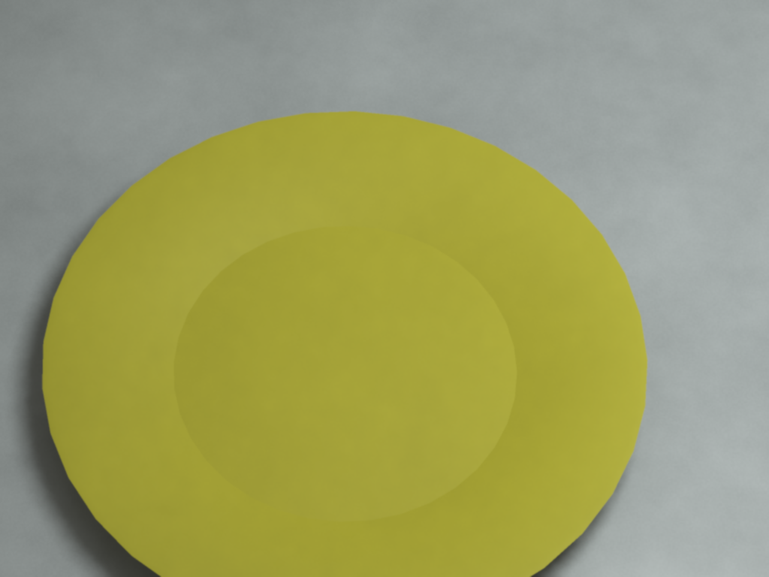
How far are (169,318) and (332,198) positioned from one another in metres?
0.089

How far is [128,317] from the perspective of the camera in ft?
2.840

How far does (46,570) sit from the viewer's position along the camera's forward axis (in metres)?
0.815

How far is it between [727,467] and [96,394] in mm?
252

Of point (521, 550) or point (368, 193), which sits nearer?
point (521, 550)

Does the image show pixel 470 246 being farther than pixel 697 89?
No

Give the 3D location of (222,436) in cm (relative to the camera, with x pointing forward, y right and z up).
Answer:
(84.4, -6.4, -5.9)

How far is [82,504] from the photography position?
83.1 cm

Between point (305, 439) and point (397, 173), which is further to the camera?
point (397, 173)

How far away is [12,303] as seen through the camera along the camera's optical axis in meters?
0.881

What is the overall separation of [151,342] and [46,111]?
0.134 metres

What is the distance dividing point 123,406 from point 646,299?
222 mm

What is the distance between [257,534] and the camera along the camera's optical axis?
0.816m

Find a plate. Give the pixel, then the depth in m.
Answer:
(345,357), 0.865 m

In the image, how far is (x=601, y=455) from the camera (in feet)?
2.726

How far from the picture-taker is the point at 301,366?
863mm

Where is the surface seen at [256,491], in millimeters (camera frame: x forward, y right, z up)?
(831, -50, -79)

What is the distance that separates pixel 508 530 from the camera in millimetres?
815
